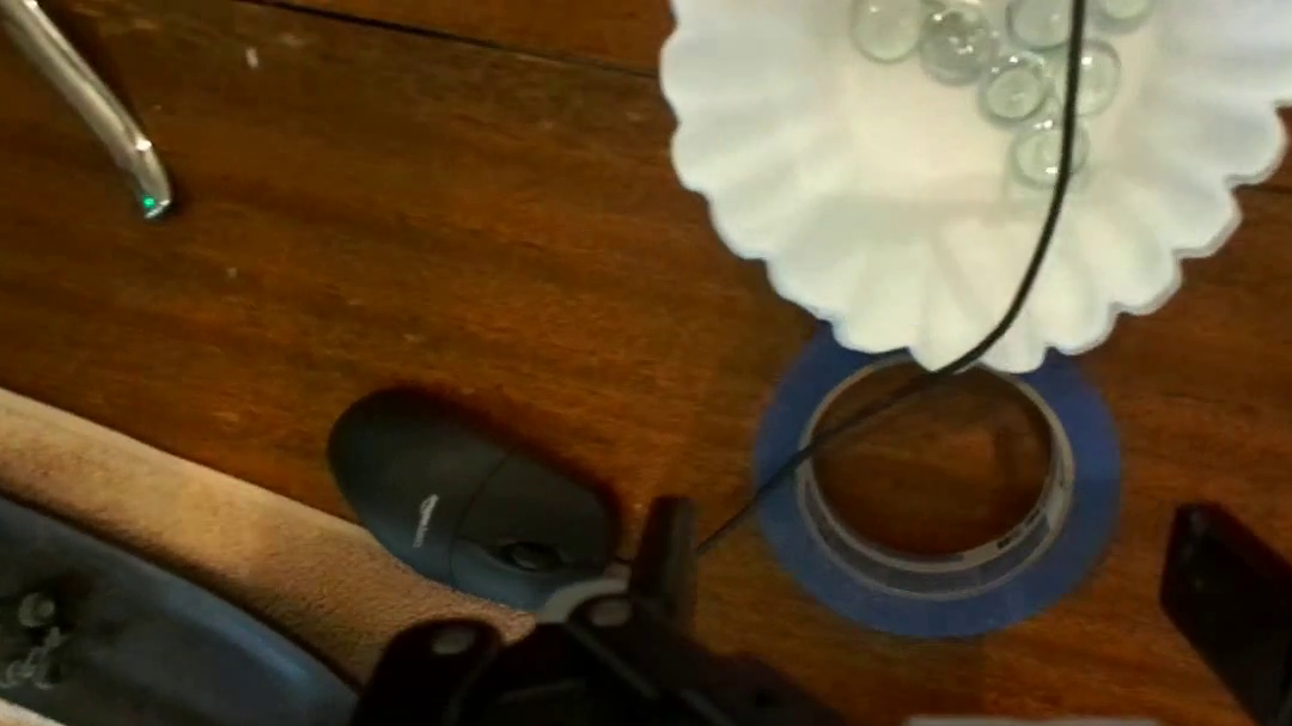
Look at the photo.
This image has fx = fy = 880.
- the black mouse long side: 0.100 metres
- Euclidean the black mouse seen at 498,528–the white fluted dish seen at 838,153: 0.161 metres
